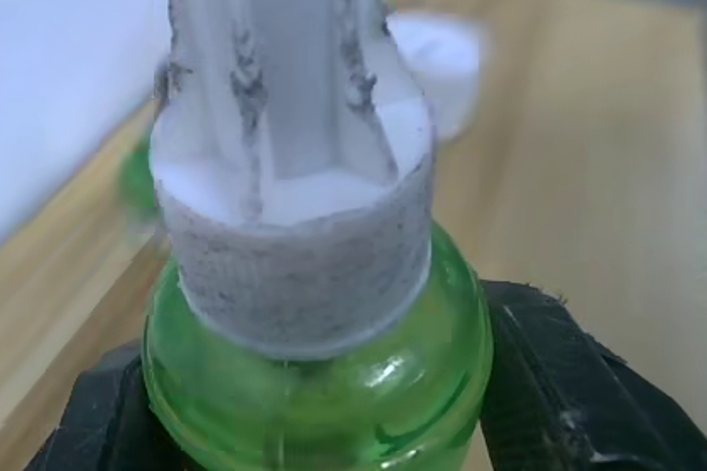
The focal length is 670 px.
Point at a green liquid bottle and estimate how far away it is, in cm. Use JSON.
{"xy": [327, 456], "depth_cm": 7.1}
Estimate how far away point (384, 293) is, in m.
0.063
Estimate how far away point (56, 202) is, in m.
0.283
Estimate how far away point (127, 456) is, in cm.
7.1
